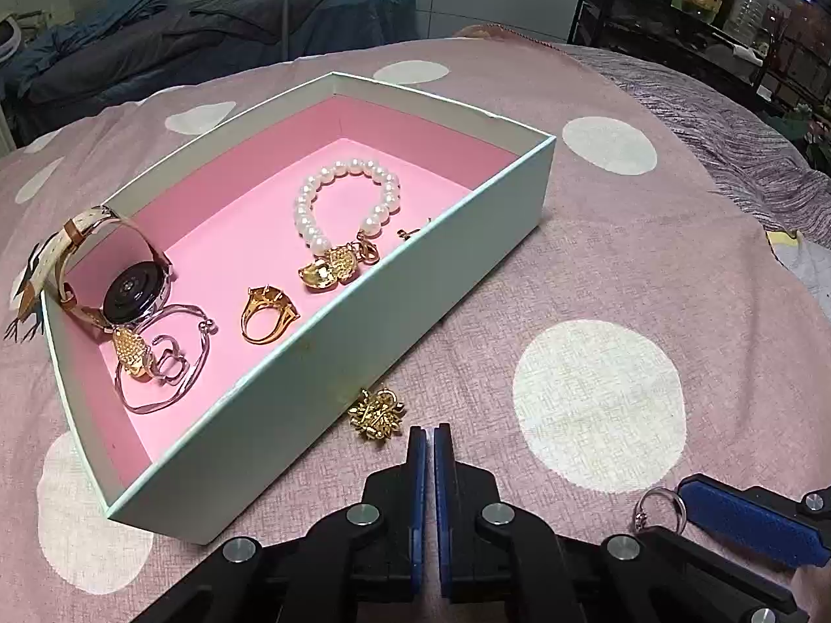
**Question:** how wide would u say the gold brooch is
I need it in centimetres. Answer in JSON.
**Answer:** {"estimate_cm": 1.9}

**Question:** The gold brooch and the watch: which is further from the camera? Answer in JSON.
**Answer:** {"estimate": "watch"}

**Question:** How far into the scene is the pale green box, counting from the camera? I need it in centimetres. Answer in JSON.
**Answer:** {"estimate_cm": 11.9}

